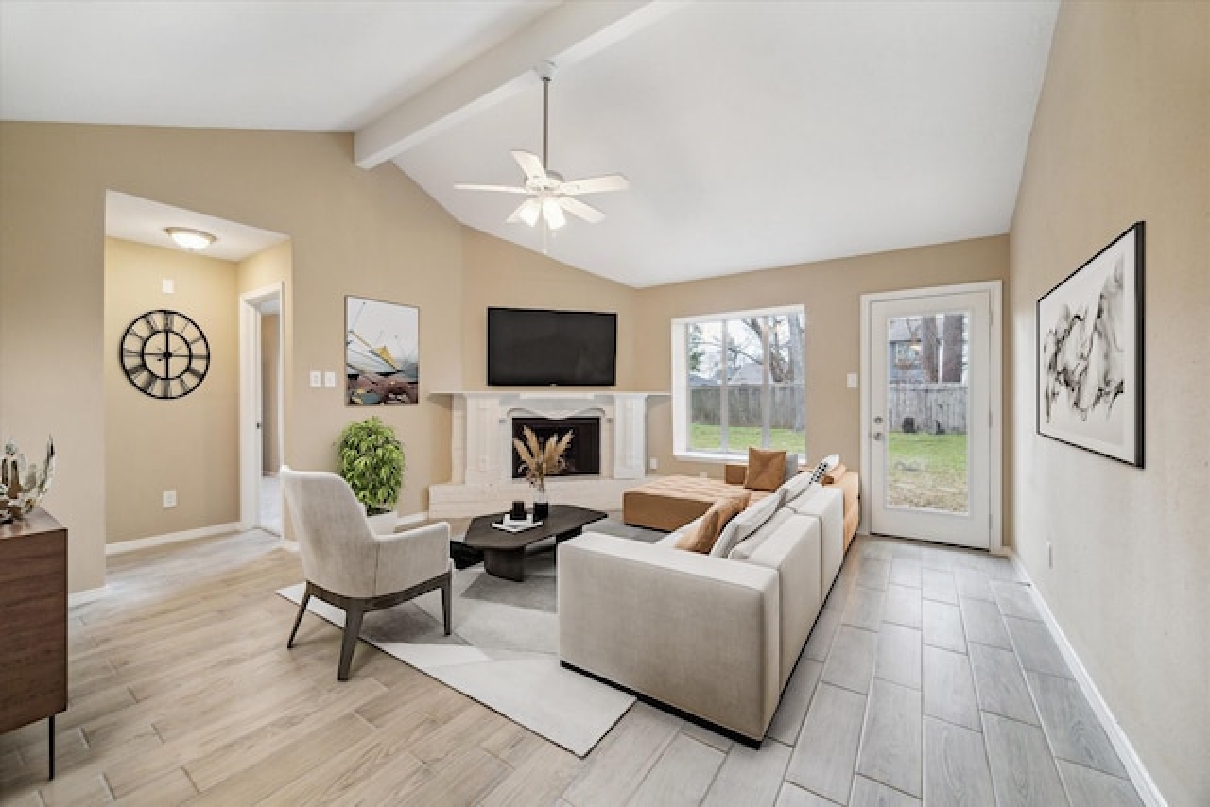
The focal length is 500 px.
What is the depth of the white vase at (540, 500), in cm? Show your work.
Edge pixels: (542, 483), (541, 523)
True size ≈ 28.6 cm
Apparent size = sqrt((542 - 541)^2 + (523 - 483)^2) = 40 px
Depth = focal length * true size / apparent size = 500 * 28.6 / 40 = 357.5 cm
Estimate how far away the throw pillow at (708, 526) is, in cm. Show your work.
Edge pixels: (744, 491), (690, 551)
True size ≈ 38.3 cm
Apparent size = sqrt((744 - 690)^2 + (551 - 491)^2) = 81 px
Depth = focal length * true size / apparent size = 500 * 38.3 / 81 = 236.4 cm
